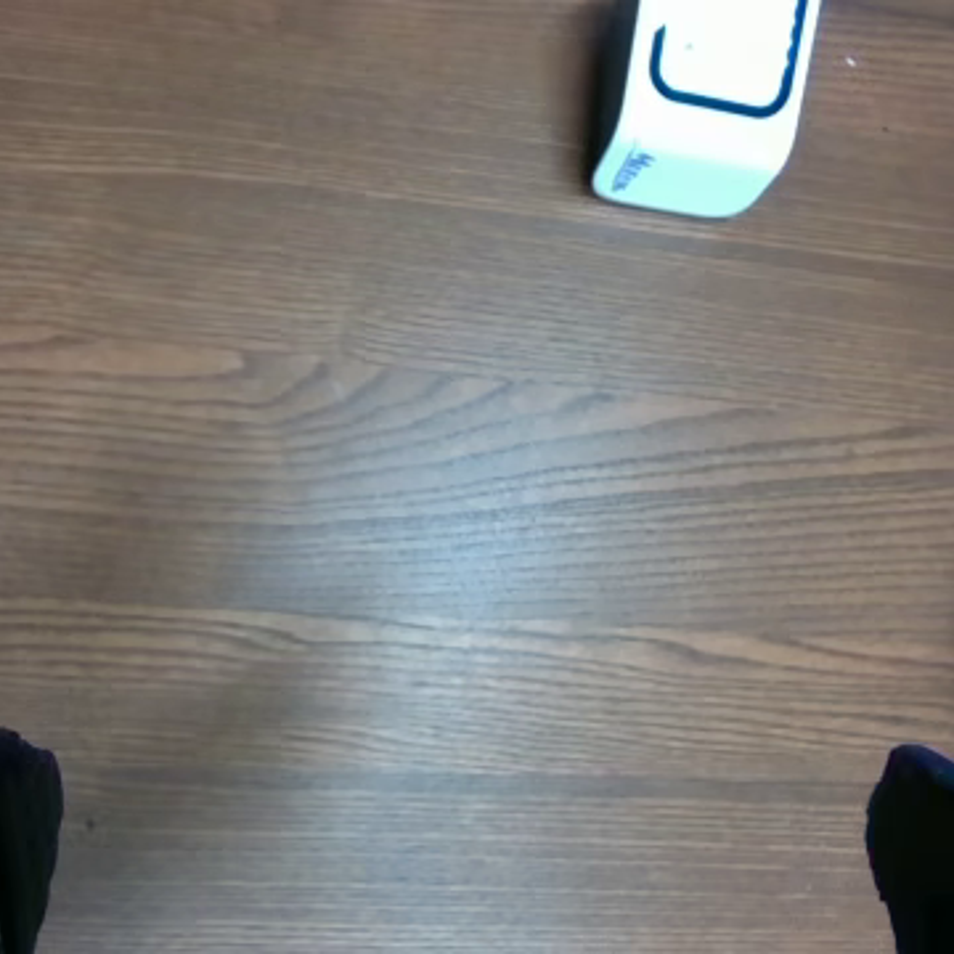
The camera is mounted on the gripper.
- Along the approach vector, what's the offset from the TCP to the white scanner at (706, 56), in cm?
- roughly 38.2 centimeters
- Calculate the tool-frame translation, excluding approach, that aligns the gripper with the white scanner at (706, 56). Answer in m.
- right: 0.119 meters and up: 0.074 meters
